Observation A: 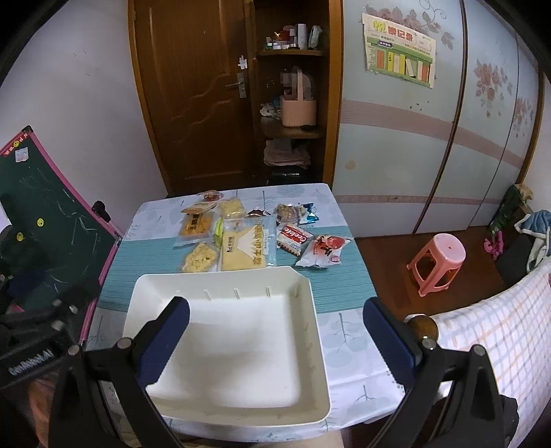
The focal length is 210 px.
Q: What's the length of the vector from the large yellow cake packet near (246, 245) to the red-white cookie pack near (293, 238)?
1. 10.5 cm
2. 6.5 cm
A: 1
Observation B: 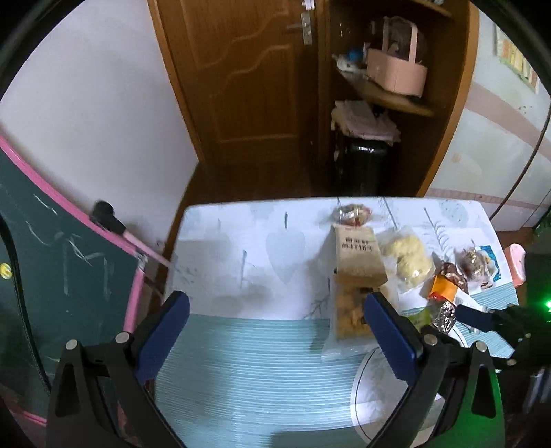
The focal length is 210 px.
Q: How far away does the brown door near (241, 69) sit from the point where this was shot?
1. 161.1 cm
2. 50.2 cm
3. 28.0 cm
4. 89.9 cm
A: 4
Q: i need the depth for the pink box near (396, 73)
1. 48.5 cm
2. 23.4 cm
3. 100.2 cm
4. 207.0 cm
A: 1
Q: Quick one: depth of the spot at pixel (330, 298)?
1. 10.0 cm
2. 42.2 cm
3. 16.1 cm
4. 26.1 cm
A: 4
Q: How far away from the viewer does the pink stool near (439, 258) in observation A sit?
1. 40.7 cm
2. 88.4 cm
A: 2
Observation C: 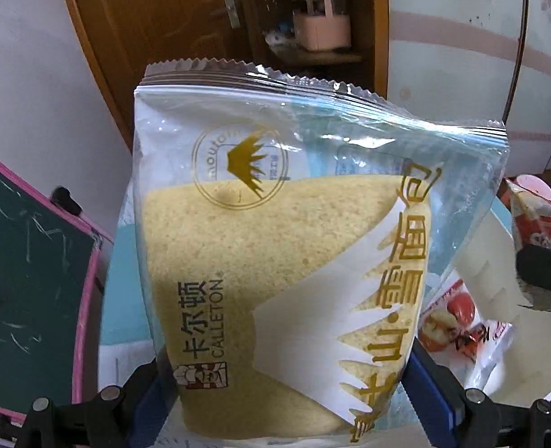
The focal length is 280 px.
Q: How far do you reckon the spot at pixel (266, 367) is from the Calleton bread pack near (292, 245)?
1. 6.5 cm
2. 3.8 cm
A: 2
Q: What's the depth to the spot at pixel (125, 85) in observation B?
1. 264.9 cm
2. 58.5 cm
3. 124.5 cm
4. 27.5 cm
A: 2
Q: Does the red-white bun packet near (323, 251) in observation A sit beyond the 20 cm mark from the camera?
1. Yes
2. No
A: 1
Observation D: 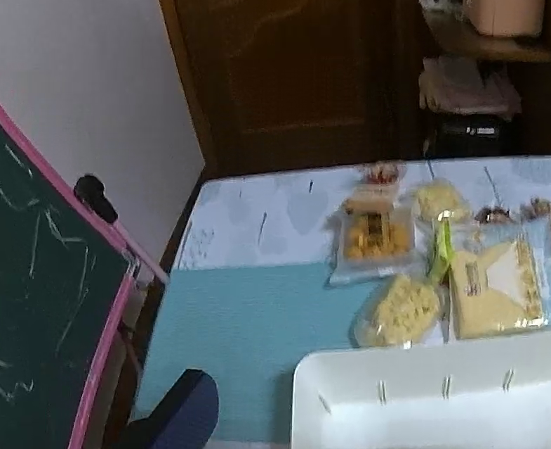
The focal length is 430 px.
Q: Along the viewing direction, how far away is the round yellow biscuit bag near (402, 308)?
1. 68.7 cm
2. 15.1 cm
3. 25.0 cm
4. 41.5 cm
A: 4
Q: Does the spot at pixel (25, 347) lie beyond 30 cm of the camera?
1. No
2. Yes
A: 2
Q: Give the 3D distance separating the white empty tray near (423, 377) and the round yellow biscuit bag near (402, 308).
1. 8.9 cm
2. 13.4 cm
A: 1
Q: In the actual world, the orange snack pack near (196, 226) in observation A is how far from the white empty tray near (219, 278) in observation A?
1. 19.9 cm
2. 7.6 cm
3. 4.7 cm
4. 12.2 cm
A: 1
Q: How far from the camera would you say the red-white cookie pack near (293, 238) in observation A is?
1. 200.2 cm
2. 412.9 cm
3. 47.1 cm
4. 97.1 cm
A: 3
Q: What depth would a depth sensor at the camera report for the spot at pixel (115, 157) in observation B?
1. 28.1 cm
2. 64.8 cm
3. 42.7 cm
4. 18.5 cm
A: 2
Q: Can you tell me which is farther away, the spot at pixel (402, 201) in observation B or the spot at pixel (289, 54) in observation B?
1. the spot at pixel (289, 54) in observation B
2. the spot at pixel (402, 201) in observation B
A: 1
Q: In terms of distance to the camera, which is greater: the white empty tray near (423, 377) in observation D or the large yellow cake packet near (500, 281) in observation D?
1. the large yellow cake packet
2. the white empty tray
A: 1
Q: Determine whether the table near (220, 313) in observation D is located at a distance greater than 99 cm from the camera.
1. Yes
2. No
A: 2
